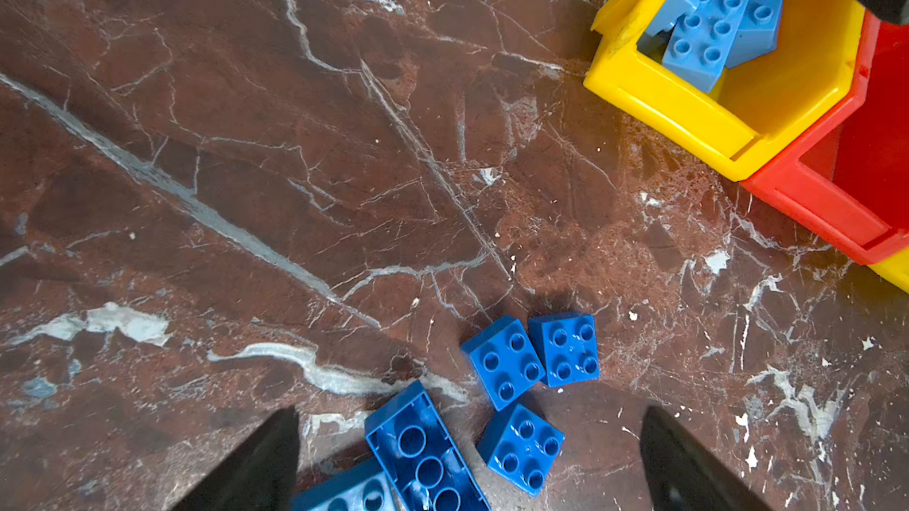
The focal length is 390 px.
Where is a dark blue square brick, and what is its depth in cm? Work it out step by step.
Position in the image: (499, 350)
Opposite edges: (478, 376), (531, 346)
Size in pixels = √((531 - 478)² + (376 - 346)²) = 61 px
Actual size ≈ 3.1 cm
Depth = focal length × actual size / size in pixels = 390 × 3.1 / 61 = 19.8 cm
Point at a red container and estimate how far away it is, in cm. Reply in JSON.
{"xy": [885, 168], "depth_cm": 27.6}
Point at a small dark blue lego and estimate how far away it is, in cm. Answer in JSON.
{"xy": [564, 334], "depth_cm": 20.5}
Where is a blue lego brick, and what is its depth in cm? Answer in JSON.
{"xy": [411, 444], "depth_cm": 17.9}
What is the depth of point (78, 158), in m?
0.17
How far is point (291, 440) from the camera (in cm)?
9.2
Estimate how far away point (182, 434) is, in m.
0.17
